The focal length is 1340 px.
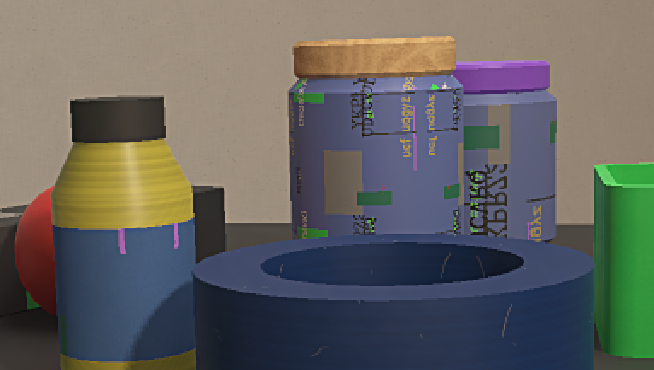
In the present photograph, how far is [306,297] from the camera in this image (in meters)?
0.34

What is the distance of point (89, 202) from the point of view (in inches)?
16.09

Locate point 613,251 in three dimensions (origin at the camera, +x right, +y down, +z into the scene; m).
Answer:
(0.099, 0.023, 0.467)

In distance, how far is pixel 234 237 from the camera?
0.78 metres

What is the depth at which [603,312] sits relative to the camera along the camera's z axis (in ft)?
1.56

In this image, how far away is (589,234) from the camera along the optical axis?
0.76m

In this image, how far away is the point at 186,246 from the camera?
0.42m

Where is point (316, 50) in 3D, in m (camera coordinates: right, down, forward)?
(-0.004, -0.052, 0.525)

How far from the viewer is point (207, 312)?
0.36 metres

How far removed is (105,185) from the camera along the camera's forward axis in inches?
16.11
